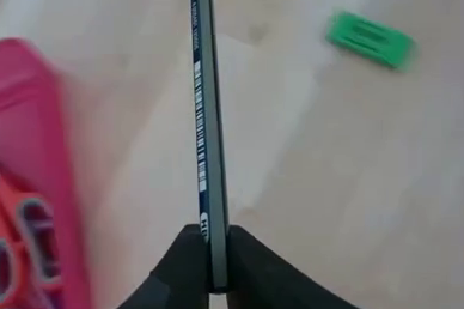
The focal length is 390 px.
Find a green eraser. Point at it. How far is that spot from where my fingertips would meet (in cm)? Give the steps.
Where the fingertips would meet: pixel (216, 245), depth ≈ 11.0 cm
Green eraser: pixel (360, 35), depth ≈ 23.6 cm
Forward = object depth - fingertip depth = 23.6 - 11.0 = 12.6 cm
Right of the fingertips ≈ 10.0 cm
Down from the fingertips ≈ -10.6 cm
Distance = √(forward² + right² + down²) = √(12.6² + 10.0² + (-10.6)²) = 19.3 cm
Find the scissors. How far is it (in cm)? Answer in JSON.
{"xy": [17, 282], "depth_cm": 24.4}
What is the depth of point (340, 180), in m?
0.229
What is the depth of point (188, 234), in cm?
10.2
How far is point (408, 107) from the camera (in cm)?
22.6
